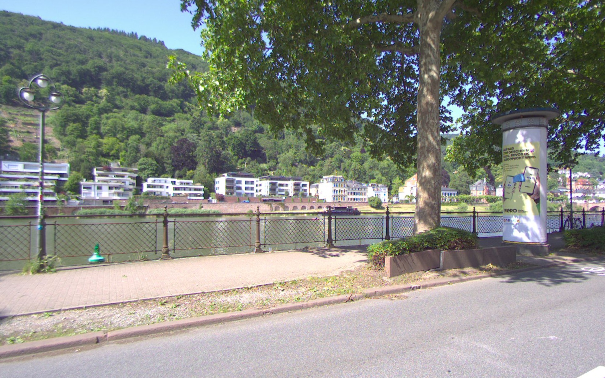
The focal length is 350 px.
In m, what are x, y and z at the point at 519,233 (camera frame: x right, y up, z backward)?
(6.70, -1.34, -10.70)

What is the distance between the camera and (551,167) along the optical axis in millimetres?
20691

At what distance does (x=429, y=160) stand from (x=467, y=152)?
14.7m

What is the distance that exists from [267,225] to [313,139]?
111 inches

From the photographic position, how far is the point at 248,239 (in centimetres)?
988

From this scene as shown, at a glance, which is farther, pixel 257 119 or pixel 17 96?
pixel 257 119

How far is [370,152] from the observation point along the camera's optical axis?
17828 millimetres

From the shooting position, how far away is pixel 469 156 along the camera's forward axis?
2165cm

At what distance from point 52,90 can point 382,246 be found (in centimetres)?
754

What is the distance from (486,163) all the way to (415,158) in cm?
1239

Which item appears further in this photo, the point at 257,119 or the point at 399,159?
the point at 399,159

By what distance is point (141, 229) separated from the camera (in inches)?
338

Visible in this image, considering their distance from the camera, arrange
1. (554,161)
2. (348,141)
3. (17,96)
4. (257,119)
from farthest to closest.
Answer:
(554,161) → (348,141) → (257,119) → (17,96)

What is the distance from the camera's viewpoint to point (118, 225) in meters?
8.47

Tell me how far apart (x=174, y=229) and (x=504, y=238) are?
32.7ft

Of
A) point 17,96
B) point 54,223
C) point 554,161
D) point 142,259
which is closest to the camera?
point 17,96

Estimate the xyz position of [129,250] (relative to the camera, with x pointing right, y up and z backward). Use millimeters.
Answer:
(-4130, -1406, -8406)

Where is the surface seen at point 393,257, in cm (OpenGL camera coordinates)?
(187, -135, -712)

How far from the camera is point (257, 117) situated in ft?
34.2

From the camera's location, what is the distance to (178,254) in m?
9.09

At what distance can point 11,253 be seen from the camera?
735 centimetres

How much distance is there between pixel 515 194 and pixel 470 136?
36.1 feet

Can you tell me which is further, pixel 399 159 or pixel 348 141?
pixel 348 141
